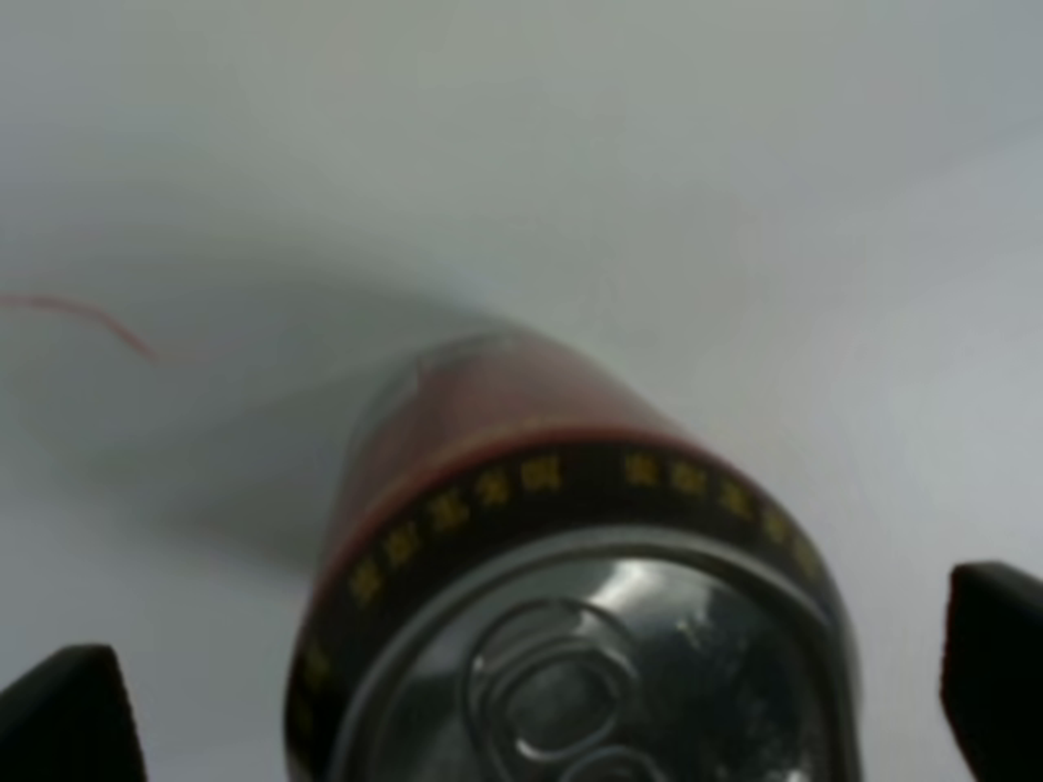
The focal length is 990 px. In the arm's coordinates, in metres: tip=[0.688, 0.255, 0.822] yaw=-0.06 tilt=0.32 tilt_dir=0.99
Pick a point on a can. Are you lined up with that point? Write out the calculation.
Can: at (559, 593)
Spot straight below the gripper: (483, 496)
Offset right in the image ≈ -0.006 m (measured parallel to the ground, though from here the point appears right of the landing spot)
Offset up in the image ≈ 0.016 m (measured parallel to the ground, though from here the point appears below the landing spot)
Image right, in the arm's axes = (cos(yaw), sin(yaw)) = (cos(-0.06), sin(-0.06)) = (0.998, -0.060)
Image up, in the arm's axes = (-sin(yaw), cos(yaw)) = (0.060, 0.998)
Move = offset right × image right + offset up × image up = -0.006 × (0.998, -0.060) + 0.016 × (0.060, 0.998) = (-0.005, 0.016) m
Target = tip + move = (0.688, 0.255) + (-0.005, 0.016) = (0.683, 0.271) m
Length of the move = √((-0.005)² + 0.016²) = 0.017 m
Lined up (within 0.02 m)? 0.017 < 0.02, so yes
